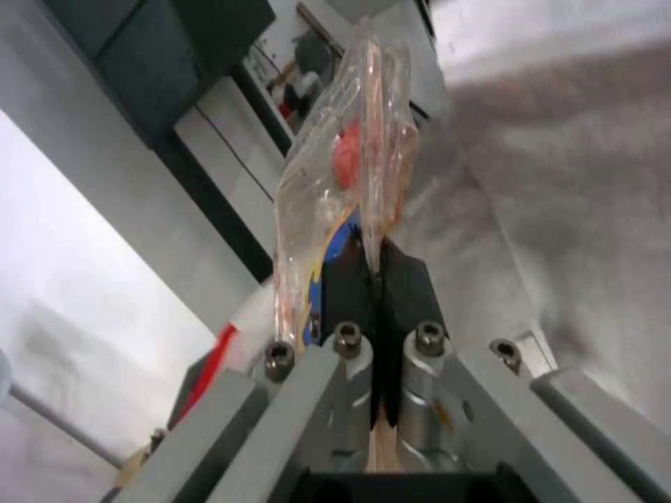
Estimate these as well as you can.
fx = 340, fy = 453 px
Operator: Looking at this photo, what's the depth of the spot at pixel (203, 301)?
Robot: 77.4 cm.
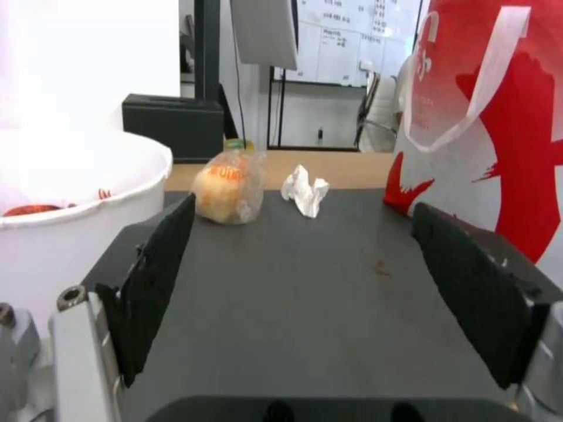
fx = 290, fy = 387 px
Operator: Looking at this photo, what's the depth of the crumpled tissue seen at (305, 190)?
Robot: 47.7 cm.
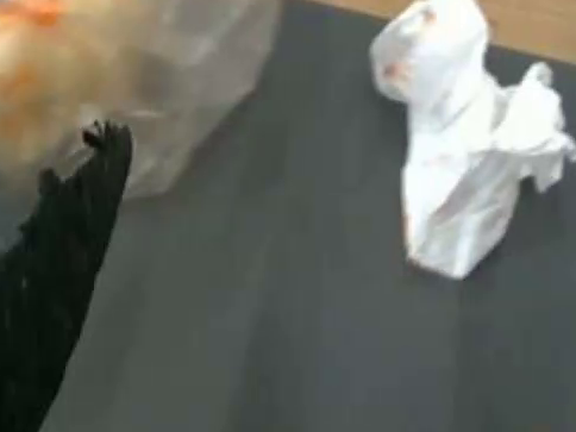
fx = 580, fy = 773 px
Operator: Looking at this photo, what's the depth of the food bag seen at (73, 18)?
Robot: 15.4 cm.
